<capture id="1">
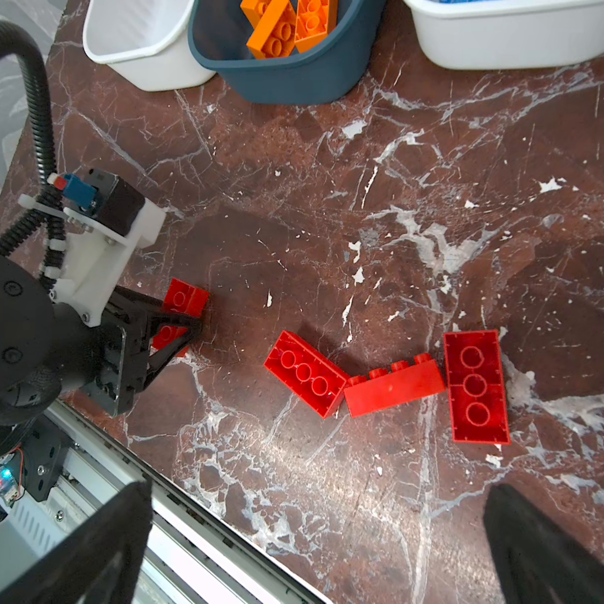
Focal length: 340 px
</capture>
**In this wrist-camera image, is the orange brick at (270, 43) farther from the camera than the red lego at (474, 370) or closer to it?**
farther

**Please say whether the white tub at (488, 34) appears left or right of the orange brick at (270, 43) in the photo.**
right

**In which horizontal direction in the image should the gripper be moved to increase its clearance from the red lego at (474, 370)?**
left

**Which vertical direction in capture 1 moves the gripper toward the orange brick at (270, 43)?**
up

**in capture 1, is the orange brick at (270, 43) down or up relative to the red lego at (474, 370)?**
up

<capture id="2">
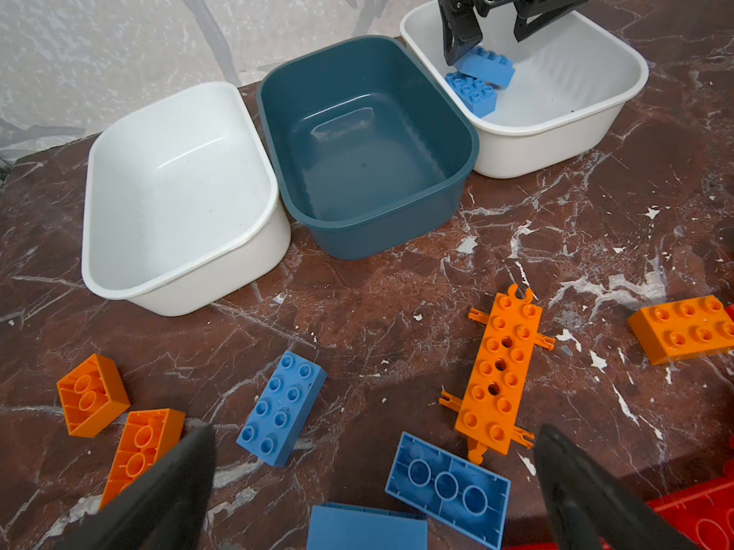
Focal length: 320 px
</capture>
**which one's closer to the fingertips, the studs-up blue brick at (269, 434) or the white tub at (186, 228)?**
studs-up blue brick

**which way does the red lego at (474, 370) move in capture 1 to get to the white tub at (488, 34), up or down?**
up

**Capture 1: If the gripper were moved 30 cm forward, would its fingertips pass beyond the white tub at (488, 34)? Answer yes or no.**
Yes.

